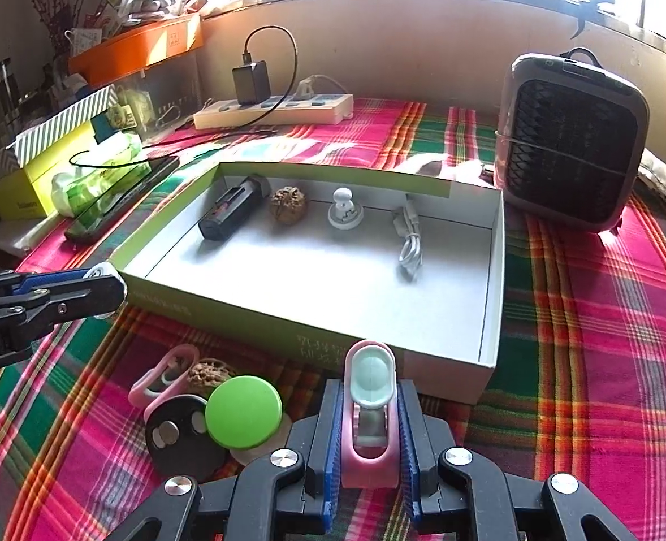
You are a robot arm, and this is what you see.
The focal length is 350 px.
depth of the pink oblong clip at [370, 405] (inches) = 4.0
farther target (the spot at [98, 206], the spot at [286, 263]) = spot at [98, 206]
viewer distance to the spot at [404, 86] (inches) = 20.4
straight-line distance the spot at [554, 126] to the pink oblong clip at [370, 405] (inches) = 8.9
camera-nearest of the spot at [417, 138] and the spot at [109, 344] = spot at [109, 344]
